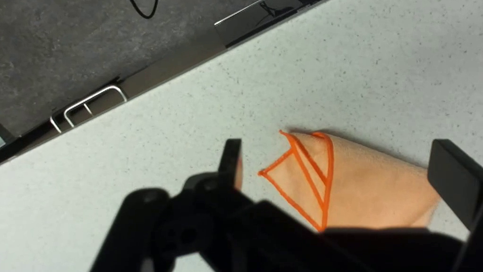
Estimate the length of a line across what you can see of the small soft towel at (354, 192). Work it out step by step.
Actual span ≈ 18.8 cm
Edges: (272, 164), (429, 219)
Span in pixels = √((429 - 272)² + (219 - 164)²) = 166 px
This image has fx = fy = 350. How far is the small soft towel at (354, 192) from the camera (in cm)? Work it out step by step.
Distance from the camera = focal length · actual span / span in pixels = 350 · 18.8 / 166 = 39.6 cm
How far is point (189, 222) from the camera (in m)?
0.11
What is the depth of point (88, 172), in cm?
42.2
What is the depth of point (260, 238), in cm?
8.5
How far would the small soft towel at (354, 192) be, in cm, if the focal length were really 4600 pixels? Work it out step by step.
Distance from the camera = focal length · actual span / span in pixels = 4600 · 18.8 / 166 = 521.0 cm
